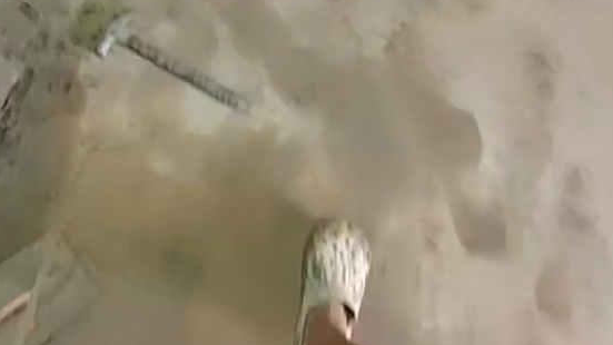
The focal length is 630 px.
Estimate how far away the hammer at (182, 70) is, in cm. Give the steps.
Opposite edges: (96, 43), (250, 104)
True span parallel to the image plane ≈ 33.5 cm
Span in the image = √((250 − 96)² + (104 − 43)²) = 166 px
Depth = focal length × true span ÷ span in the image = 630 × 33.5 ÷ 166 = 127.1 cm
